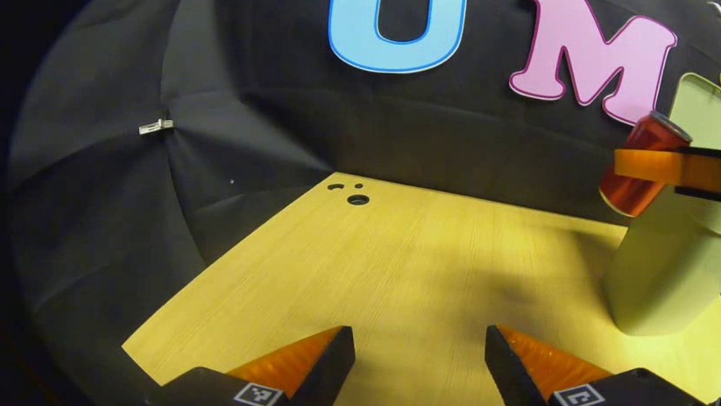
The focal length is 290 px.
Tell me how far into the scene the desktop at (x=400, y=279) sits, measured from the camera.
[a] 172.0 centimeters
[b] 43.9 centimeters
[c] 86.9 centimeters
[b] 43.9 centimeters
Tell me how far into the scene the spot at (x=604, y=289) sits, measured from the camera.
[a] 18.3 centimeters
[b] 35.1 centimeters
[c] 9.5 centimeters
[b] 35.1 centimeters
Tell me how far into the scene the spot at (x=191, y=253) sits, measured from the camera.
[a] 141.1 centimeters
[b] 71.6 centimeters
[b] 71.6 centimeters
